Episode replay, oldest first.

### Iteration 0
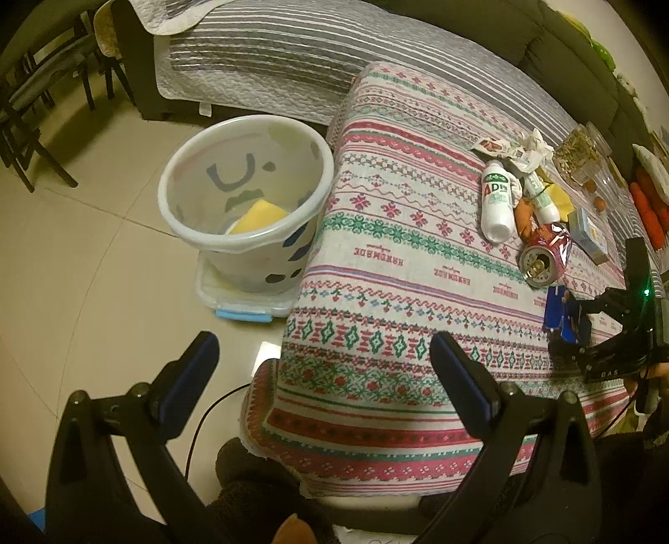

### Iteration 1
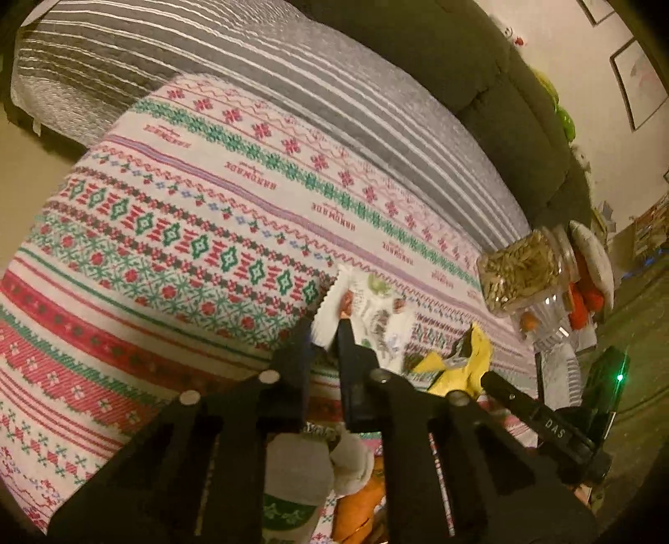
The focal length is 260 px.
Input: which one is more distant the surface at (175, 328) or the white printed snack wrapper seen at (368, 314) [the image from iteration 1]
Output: the white printed snack wrapper seen at (368, 314)
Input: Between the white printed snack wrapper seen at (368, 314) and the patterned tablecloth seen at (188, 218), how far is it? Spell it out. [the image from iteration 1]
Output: thirteen centimetres
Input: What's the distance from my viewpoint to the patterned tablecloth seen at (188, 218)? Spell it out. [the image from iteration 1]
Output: thirteen centimetres
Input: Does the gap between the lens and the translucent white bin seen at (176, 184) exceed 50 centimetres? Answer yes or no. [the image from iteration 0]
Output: no
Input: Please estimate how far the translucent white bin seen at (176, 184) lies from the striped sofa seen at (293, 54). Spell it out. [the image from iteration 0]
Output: forty centimetres
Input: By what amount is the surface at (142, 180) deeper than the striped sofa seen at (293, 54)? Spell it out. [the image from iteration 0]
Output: sixteen centimetres
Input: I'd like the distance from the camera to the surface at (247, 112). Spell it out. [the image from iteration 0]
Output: fifty-seven centimetres
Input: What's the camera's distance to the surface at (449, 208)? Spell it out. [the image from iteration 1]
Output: thirty-one centimetres
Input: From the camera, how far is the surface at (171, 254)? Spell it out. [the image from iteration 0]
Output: fifty centimetres
